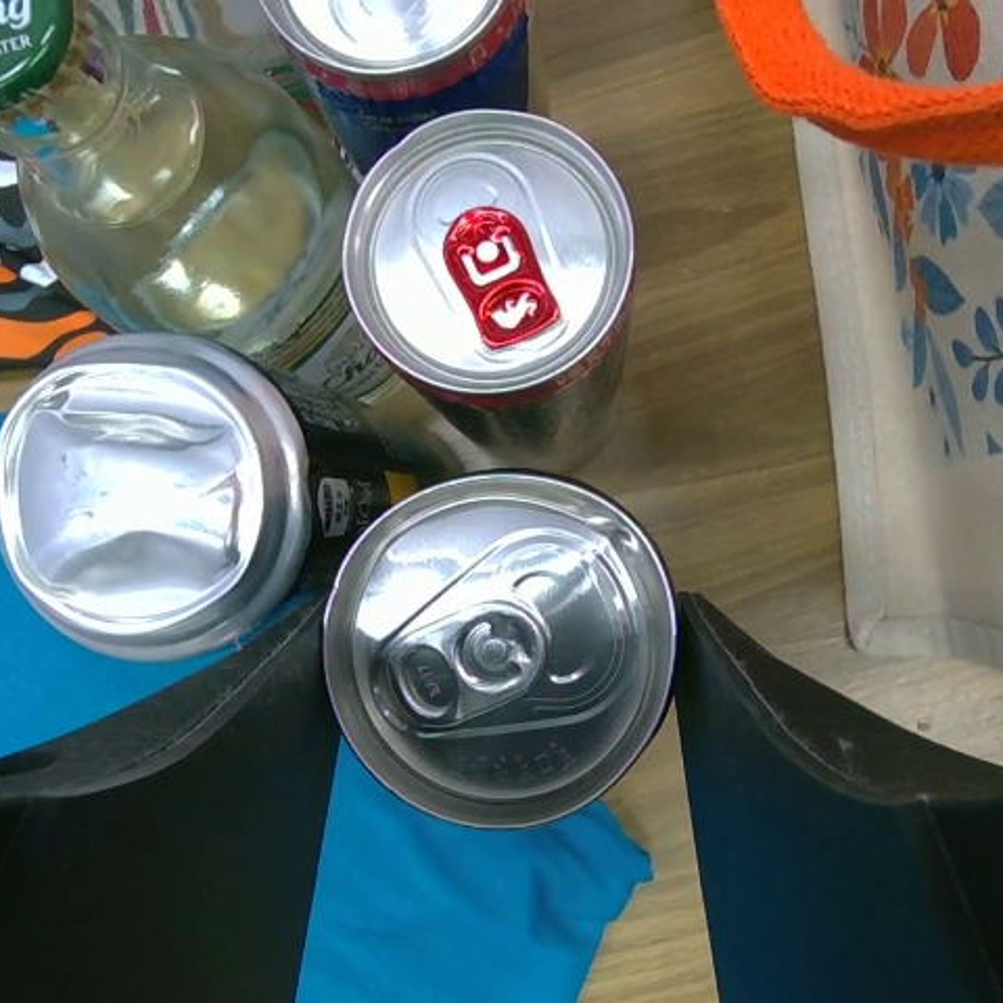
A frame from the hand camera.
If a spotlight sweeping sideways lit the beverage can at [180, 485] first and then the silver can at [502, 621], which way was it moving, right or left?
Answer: right
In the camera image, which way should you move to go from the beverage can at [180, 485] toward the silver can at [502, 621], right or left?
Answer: right
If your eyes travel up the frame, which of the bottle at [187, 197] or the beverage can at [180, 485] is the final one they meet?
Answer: the bottle
